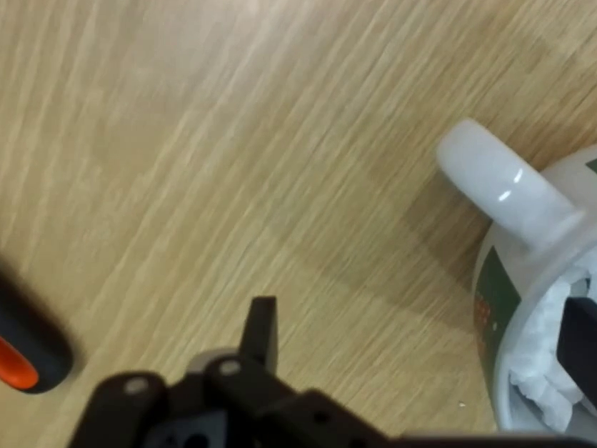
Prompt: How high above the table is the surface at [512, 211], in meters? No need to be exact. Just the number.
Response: 0.08

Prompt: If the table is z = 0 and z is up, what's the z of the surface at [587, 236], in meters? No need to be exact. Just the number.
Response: 0.09

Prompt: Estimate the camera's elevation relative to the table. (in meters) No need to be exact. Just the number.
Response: 0.22

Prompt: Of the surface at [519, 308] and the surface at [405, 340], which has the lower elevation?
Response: surface at [405, 340]

